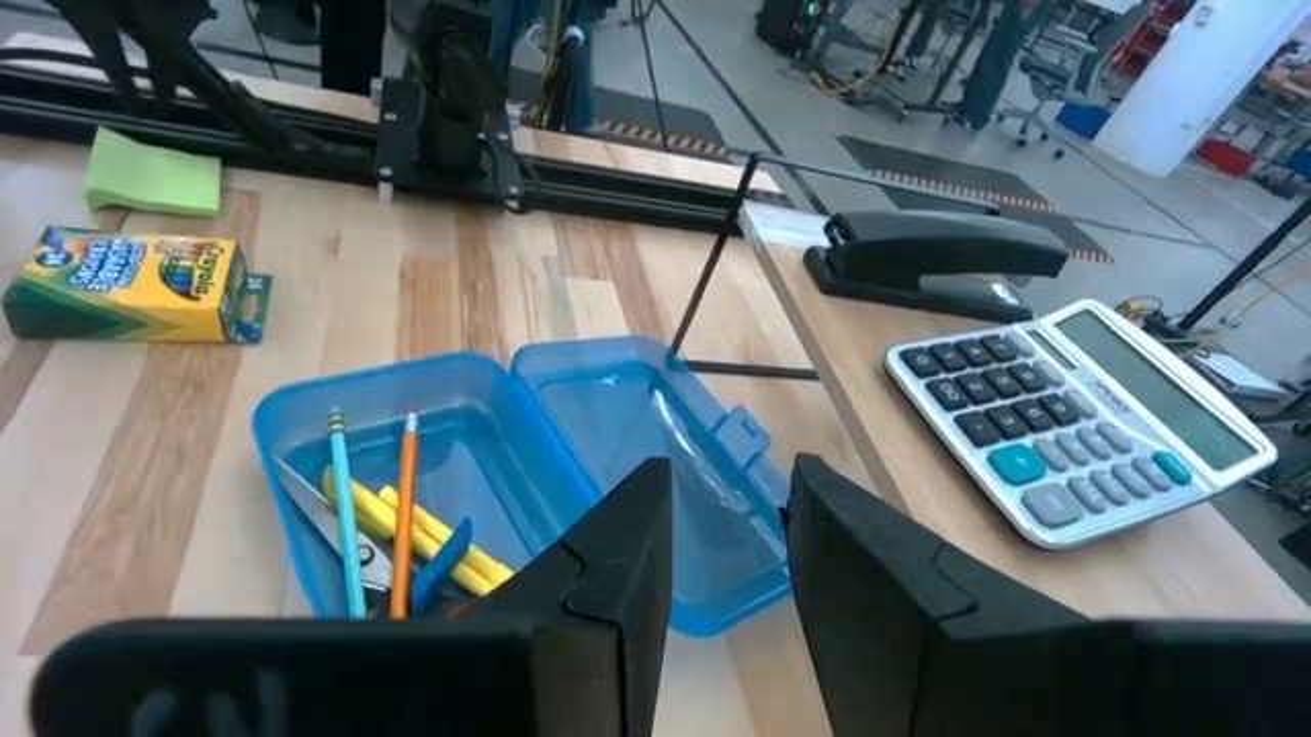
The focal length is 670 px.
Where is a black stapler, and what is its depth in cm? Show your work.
Position in the image: (894, 258)
Edges: (928, 310), (943, 213)
Size in the image = sqrt((943 - 928)**2 + (310 - 213)**2) = 98 px
True size ~ 5.7 cm
Depth = focal length * true size / size in the image = 670 * 5.7 / 98 = 39.0 cm
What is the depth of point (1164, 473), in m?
0.294
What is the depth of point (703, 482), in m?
0.450
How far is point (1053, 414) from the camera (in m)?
0.312
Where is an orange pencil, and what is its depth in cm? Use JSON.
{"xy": [412, 418], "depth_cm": 39.2}
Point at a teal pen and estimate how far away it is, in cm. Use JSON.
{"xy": [334, 418], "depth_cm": 37.2}
